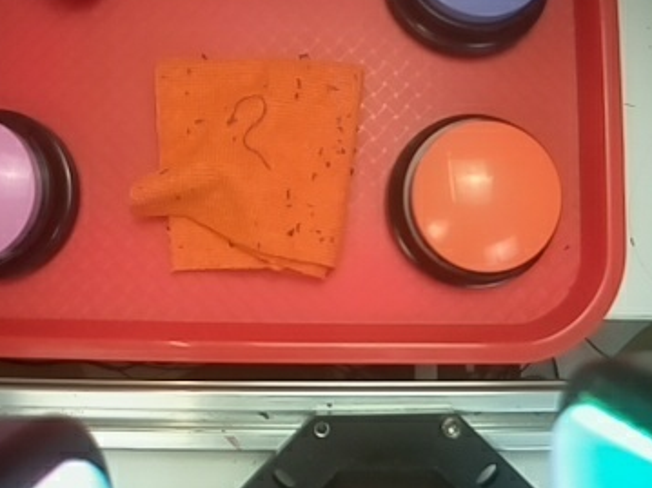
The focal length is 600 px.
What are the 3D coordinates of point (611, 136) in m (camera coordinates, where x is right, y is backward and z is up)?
(0.146, -0.300, 0.055)

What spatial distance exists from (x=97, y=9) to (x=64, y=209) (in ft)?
0.35

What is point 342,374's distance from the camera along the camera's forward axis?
29.7 centimetres

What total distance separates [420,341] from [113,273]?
15.8 centimetres

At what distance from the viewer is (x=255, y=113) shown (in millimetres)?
286

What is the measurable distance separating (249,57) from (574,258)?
0.20m

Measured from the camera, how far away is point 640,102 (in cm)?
31.4

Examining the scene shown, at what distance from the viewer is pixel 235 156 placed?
28.0cm

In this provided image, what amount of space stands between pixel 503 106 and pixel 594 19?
67 millimetres

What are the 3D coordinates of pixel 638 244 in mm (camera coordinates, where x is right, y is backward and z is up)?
(164, -308, 0)

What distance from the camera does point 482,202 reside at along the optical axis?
0.915ft

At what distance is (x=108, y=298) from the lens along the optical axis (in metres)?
0.30

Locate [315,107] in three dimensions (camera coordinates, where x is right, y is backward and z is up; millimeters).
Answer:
(-5, -289, 66)

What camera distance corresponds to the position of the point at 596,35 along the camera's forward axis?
0.30 meters

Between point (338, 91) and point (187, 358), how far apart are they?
0.488ft

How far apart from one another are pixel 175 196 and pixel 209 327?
68 millimetres

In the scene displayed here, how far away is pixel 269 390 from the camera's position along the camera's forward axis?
0.953ft

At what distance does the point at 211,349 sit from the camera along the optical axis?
0.29 metres
